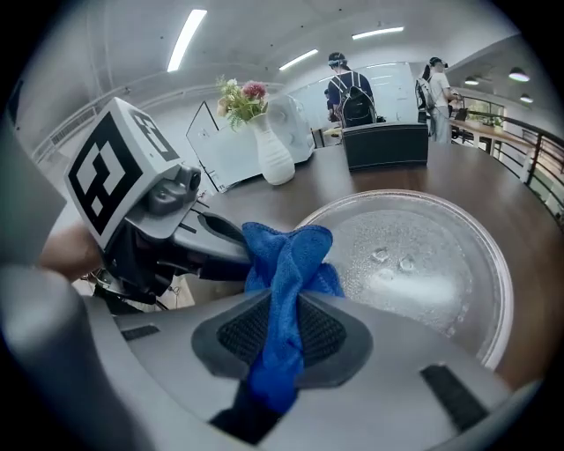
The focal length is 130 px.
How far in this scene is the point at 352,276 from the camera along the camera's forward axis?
114 millimetres

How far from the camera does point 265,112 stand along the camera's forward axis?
0.30 metres

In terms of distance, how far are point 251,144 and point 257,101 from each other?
252 millimetres

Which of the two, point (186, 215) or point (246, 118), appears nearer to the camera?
point (186, 215)

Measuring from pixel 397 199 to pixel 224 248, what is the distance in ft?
0.75

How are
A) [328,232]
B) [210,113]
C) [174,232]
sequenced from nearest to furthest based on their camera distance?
[174,232] < [328,232] < [210,113]

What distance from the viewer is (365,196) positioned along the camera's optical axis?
0.628ft

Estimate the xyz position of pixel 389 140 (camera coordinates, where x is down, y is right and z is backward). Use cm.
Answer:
(-18.8, 23.6, -21.9)

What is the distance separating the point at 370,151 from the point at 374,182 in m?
0.09

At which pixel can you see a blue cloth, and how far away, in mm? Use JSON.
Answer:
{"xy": [286, 255], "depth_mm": 110}

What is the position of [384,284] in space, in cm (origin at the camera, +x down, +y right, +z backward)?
(5.2, 8.8, -9.4)

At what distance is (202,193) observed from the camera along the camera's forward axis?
8.978 feet

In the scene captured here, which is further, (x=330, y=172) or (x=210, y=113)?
(x=210, y=113)

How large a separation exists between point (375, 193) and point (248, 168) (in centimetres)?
51.2

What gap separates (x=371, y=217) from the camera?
15.8 centimetres

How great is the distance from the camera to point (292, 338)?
88 millimetres

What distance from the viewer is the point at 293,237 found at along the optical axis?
0.402 ft

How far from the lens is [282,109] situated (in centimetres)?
36.2
